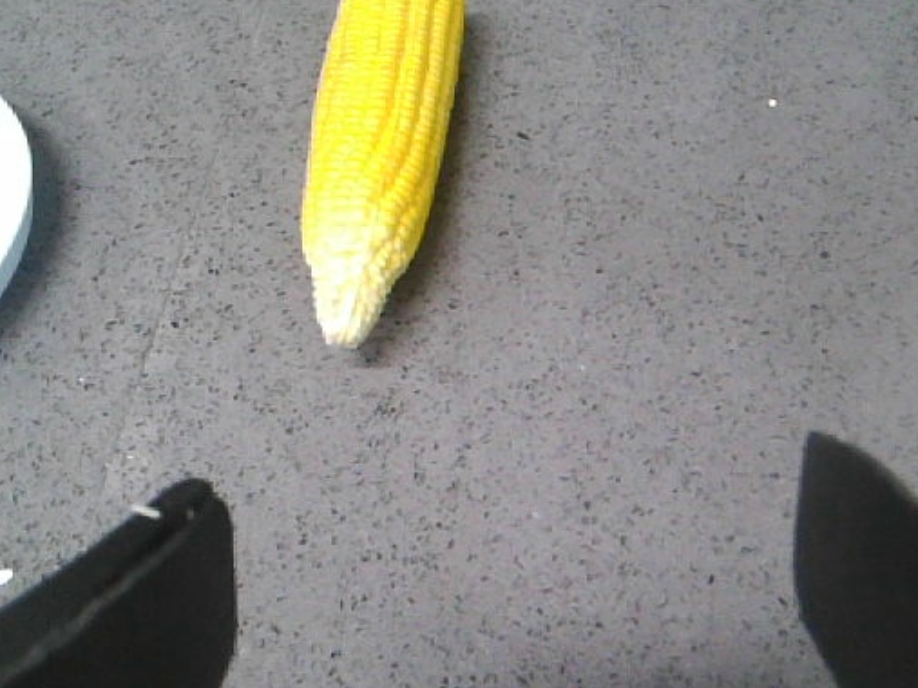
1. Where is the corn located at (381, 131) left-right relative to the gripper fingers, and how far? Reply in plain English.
The arm's lateral step to align the jaws with the corn located at (381, 131) is 0.046 meters left.
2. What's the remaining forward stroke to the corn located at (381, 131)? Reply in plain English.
The approach-axis offset between the TCP and the corn located at (381, 131) is 0.207 meters.
